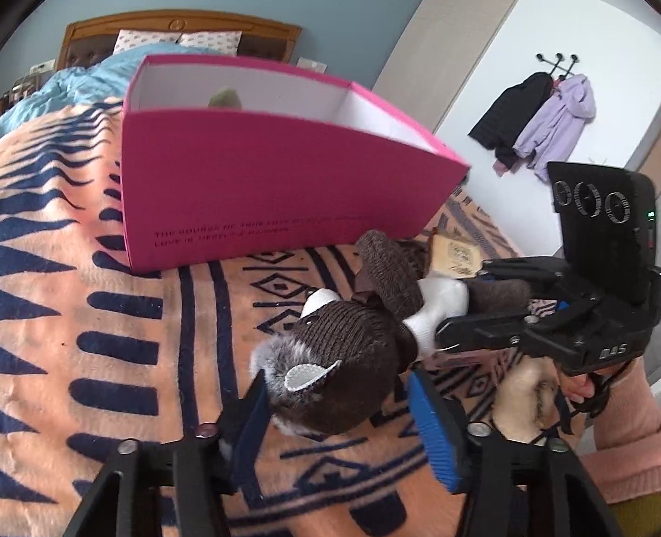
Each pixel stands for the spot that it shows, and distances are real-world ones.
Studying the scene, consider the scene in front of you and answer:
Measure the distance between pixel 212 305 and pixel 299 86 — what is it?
0.322 metres

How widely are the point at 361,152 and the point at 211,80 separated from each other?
0.240 m

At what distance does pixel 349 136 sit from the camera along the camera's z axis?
160 millimetres

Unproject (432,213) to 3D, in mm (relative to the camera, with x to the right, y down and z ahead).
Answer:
(109, -61, 292)

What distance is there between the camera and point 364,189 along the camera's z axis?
208 millimetres

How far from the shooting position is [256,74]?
0.289 metres

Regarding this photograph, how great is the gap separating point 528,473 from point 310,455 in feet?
0.341

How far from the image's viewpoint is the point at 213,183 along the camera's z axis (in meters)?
0.141

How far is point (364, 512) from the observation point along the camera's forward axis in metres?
0.103

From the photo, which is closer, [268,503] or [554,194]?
[268,503]

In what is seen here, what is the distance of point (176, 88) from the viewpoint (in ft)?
0.815

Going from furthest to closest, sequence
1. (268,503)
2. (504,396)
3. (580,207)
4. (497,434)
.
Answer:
(504,396), (580,207), (268,503), (497,434)

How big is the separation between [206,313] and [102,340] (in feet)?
0.219

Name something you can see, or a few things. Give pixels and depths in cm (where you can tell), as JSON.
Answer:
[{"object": "open pink box", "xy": [273, 185], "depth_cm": 16.4}, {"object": "cream plush", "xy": [528, 402], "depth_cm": 15.8}, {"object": "brown knitted plush toy", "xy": [342, 347], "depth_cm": 10.8}, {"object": "patterned blanket", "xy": [88, 300]}]

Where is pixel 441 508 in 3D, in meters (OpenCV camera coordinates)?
(0.064, 0.138, 0.113)

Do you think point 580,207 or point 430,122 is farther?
point 430,122

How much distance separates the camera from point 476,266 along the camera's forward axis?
0.233 m

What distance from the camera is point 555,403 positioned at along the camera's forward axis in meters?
0.212
